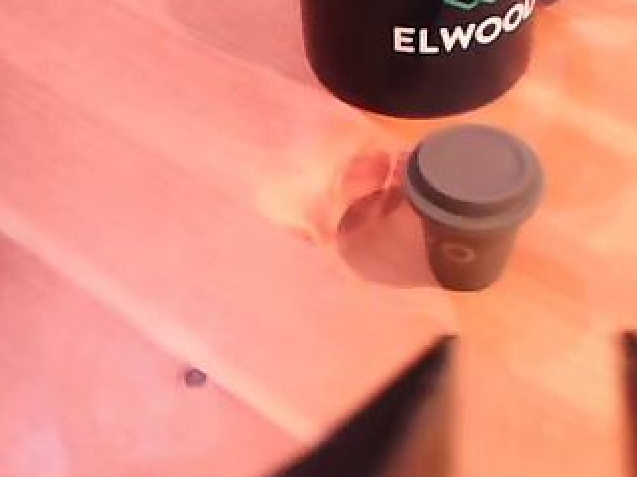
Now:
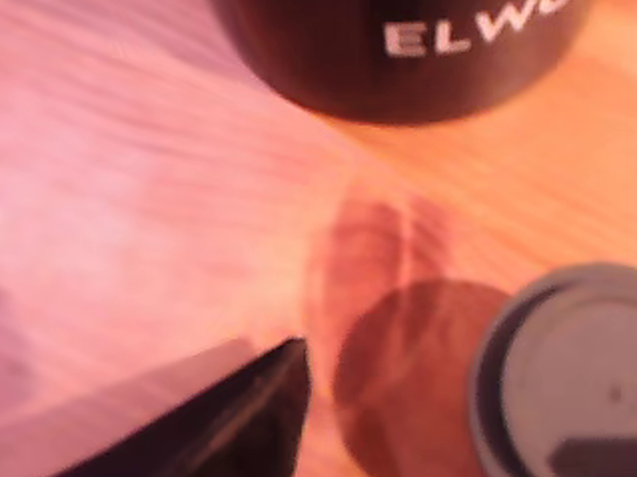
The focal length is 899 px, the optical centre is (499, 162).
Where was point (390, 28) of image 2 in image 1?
[397, 31]
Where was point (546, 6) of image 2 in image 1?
[480, 37]
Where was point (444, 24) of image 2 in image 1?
[424, 32]
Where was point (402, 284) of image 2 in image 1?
[386, 186]
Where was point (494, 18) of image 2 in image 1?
[450, 34]
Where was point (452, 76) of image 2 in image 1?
[429, 75]
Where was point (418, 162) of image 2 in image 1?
[407, 135]
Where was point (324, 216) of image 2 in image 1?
[348, 152]
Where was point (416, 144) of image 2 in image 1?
[407, 127]
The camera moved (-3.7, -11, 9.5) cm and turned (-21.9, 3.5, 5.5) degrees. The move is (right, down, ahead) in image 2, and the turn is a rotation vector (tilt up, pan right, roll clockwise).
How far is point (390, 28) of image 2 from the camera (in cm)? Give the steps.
Same point in image 1: (397, 31)
Lens distortion: small
With the camera's turn undone = (397, 31) rotated by (21.9, -3.5, -5.5) degrees = (289, -348)
Parallax in y = -348 − 28 = -376 px
Pixels from centre = -348 − 162 = -510 px
Depth = (focal length × move down − pixels from centre × move ahead) / parallax = (899 × (-11) − (-510) × 9.5) / (-376) = (-9889 − (-4845)) / (-376) = -5044 / (-376) = 13.4 cm
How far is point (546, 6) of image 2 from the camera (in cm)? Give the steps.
Same point in image 1: (480, 37)
Lens distortion: small
With the camera's turn undone = (480, 37) rotated by (21.9, -3.5, -5.5) degrees = (386, -348)
Parallax in y = -348 − 6 = -354 px
Pixels from centre = -348 − 162 = -510 px
Depth = (focal length × move down − pixels from centre × move ahead) / parallax = (899 × (-11) − (-510) × 9.5) / (-354) = (-9889 − (-4845)) / (-354) = -5044 / (-354) = 14.2 cm
